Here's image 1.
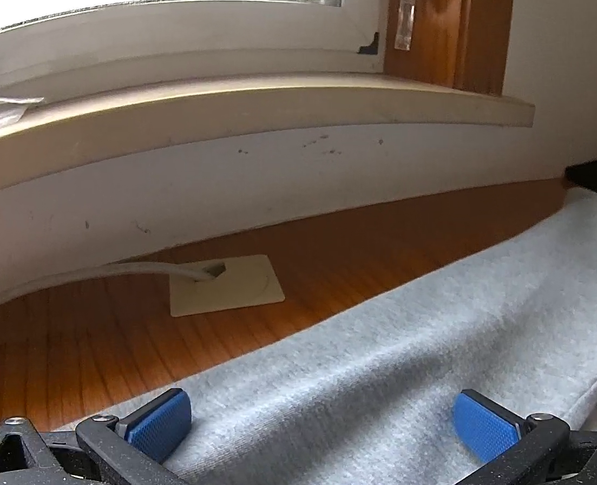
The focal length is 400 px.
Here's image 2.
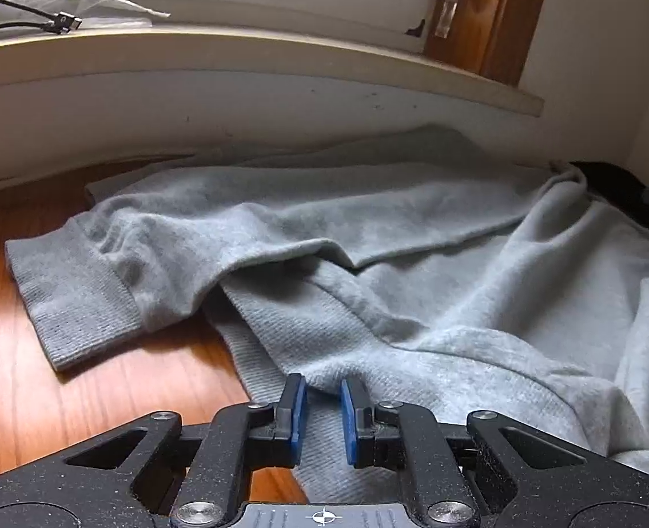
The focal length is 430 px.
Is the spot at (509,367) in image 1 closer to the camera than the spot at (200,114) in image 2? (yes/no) yes
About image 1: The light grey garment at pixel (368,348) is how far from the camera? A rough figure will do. around 17 cm
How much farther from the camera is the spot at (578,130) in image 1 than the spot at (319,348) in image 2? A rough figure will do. 36 cm
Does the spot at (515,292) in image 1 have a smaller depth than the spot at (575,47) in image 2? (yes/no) yes
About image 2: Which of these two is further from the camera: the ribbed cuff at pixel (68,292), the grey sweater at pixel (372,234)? the grey sweater
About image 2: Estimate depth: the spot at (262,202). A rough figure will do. around 28 cm
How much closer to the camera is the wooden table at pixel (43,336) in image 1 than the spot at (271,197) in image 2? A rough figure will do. 9 cm
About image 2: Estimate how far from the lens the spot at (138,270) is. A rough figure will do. around 20 cm
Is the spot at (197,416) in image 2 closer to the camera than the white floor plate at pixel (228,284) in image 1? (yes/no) yes
